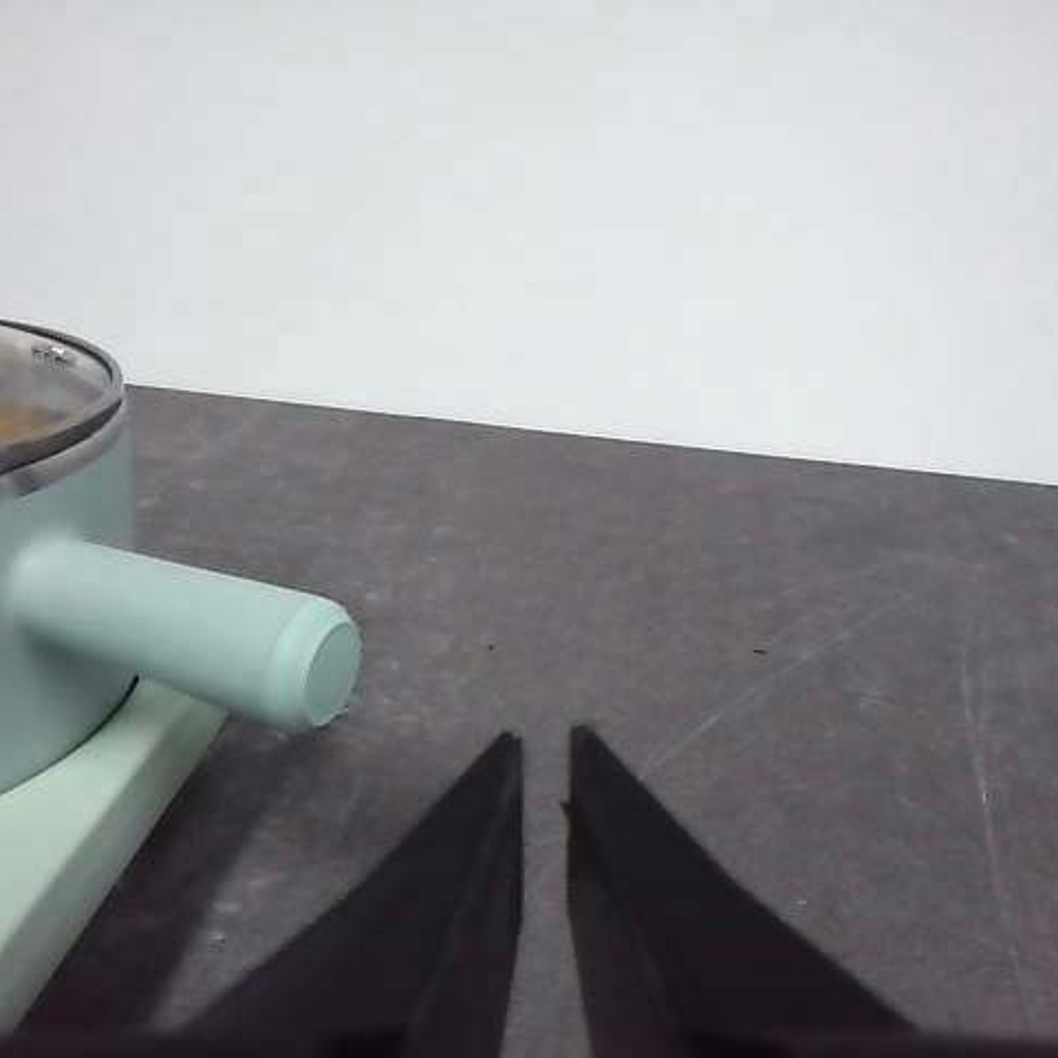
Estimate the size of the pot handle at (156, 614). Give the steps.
True size: about 8.8 cm
Edge pixels: (11, 566), (354, 681)
Size in pixels = sqrt((354 - 11)^2 + (681 - 566)^2) = 362 px
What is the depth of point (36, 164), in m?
0.718
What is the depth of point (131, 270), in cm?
74.1
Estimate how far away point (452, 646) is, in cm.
45.3
